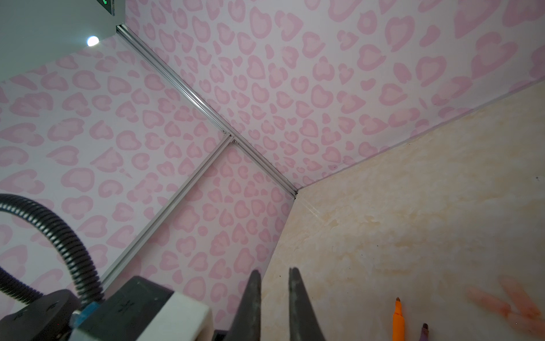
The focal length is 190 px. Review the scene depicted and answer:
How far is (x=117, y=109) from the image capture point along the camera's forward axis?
0.675 m

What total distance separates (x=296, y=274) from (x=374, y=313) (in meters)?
0.350

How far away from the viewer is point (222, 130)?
0.863 m

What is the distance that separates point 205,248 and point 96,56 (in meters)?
0.744

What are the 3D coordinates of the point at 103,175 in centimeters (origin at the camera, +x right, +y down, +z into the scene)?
(-52.3, 1.6, 59.5)

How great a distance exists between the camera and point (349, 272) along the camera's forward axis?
424mm

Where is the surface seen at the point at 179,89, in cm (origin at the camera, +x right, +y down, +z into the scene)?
(-38.9, -31.6, 80.9)

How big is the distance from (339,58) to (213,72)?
454 mm

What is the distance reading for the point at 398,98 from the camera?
0.520m

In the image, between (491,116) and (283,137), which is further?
(283,137)

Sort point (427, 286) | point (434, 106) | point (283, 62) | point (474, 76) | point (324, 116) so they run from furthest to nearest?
point (324, 116)
point (283, 62)
point (434, 106)
point (474, 76)
point (427, 286)

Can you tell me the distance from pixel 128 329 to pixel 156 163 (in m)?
0.713

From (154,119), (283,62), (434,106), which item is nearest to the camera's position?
(434,106)

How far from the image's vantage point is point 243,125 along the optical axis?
32.90 inches

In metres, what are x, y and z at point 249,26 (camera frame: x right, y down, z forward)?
(-0.068, -0.397, 0.575)

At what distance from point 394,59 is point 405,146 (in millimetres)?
212

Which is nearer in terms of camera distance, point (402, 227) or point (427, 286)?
point (427, 286)

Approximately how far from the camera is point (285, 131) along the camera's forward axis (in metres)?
0.762

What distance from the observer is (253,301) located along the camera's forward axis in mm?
72

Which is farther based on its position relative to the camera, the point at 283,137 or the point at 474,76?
the point at 283,137

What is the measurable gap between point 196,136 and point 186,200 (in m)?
0.250

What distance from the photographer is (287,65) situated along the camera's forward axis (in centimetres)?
59.7

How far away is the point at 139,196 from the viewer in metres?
0.629
